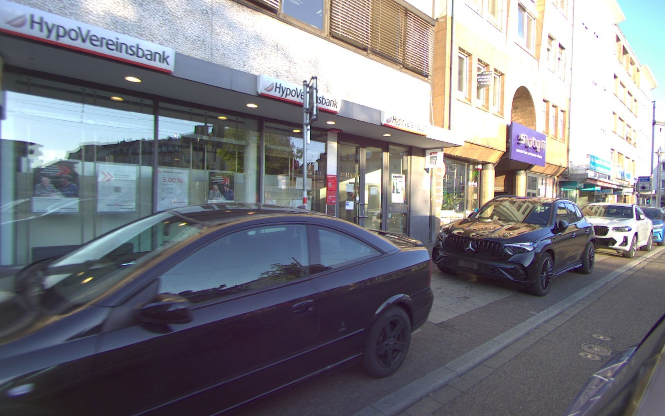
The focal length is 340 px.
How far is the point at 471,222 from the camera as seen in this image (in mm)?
6377

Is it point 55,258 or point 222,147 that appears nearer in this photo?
point 55,258

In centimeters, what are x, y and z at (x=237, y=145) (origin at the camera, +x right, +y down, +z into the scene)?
(-207, -128, 783)

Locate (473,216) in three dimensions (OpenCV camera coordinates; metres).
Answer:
(3.04, 0.24, 7.18)

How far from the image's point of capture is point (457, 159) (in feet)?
53.0

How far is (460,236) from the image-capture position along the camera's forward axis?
6.14 metres

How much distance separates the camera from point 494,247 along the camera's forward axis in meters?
5.72

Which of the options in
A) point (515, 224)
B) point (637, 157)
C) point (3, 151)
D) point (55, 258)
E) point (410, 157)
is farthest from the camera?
point (637, 157)

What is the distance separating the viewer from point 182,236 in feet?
7.05

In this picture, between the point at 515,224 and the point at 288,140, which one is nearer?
the point at 515,224

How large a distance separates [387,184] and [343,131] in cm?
222

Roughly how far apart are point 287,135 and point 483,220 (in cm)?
587

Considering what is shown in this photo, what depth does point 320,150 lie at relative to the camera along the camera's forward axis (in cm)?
888

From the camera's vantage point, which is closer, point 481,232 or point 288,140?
point 481,232

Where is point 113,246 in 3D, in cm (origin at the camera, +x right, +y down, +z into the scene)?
(-149, 29, 240)

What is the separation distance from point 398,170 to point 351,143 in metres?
2.00

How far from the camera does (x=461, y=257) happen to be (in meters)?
6.00

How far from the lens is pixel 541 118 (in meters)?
16.7

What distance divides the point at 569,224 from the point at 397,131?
14.3 feet

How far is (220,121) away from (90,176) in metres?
2.95

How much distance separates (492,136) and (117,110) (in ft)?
41.3

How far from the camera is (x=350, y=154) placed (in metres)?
13.7

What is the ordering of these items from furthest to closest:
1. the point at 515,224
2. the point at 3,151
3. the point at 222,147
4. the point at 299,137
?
the point at 222,147 > the point at 299,137 > the point at 515,224 > the point at 3,151
